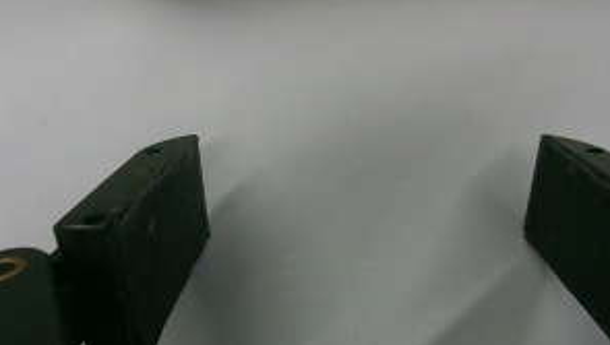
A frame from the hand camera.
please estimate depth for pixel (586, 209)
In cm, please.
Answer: 7.2 cm
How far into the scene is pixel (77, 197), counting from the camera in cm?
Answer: 10.7 cm
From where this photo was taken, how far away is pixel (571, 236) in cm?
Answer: 7.6 cm
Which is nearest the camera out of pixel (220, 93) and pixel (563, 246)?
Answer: pixel (563, 246)
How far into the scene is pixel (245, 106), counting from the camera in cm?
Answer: 12.2 cm
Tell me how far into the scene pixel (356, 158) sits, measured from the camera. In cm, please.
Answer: 11.3 cm
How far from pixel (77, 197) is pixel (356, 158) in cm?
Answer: 6.6 cm
